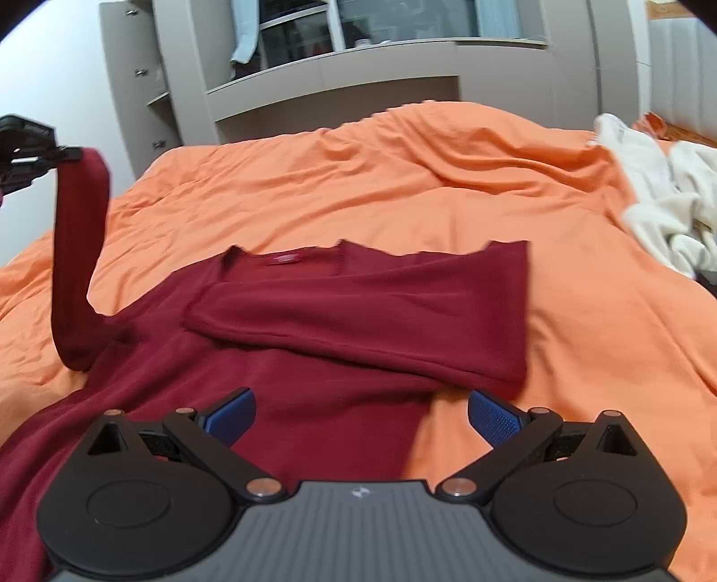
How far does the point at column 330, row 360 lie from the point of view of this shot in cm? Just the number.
26.4

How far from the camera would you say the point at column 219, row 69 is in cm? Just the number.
148.3

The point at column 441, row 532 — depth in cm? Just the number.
4.4

